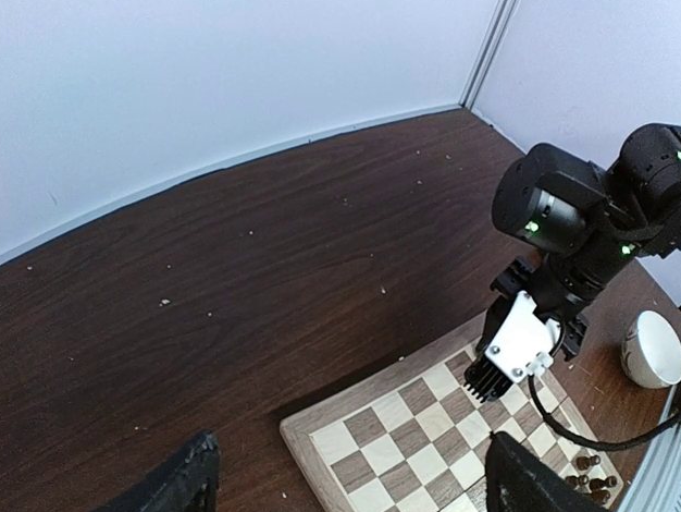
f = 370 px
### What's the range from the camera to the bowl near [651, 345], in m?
~0.409 m

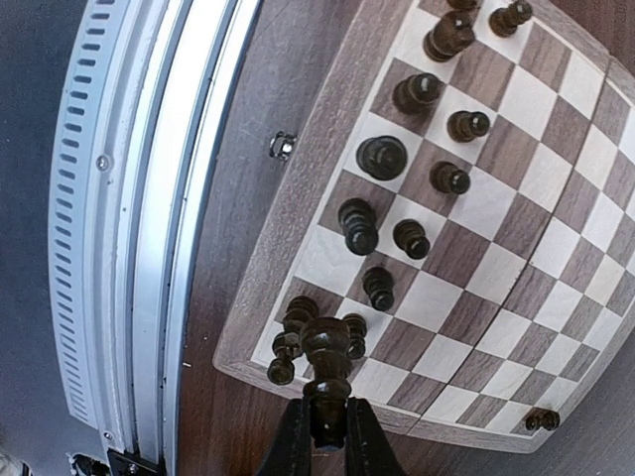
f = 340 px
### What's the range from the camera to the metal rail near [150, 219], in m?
~0.196 m

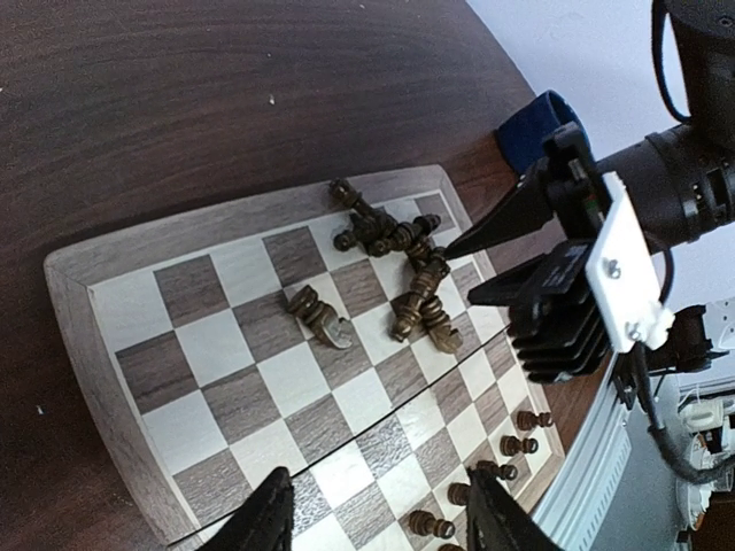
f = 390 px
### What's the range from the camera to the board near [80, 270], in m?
~0.142 m

